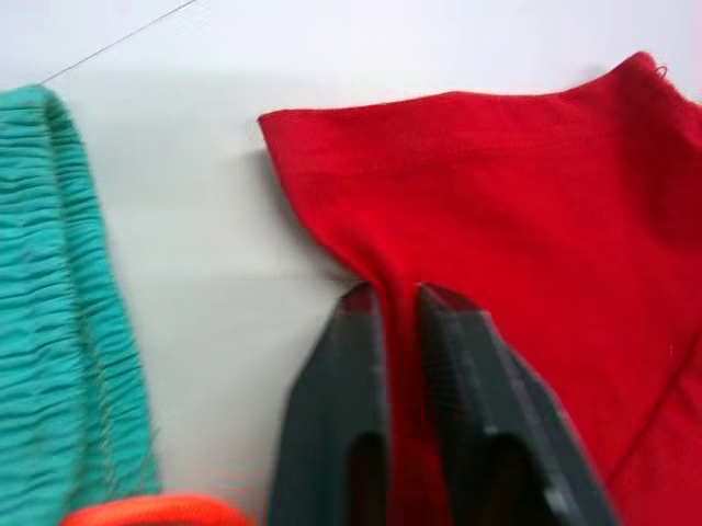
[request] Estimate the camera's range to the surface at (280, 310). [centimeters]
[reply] 10.7 cm.
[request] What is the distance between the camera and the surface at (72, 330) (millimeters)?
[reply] 86 mm.
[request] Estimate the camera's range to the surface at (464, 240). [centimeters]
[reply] 11.0 cm.
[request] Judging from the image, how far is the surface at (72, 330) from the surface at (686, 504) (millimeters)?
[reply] 128 mm.
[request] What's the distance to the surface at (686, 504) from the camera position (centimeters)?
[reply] 8.5 cm.
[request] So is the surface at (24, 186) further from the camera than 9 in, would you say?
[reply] Nope.
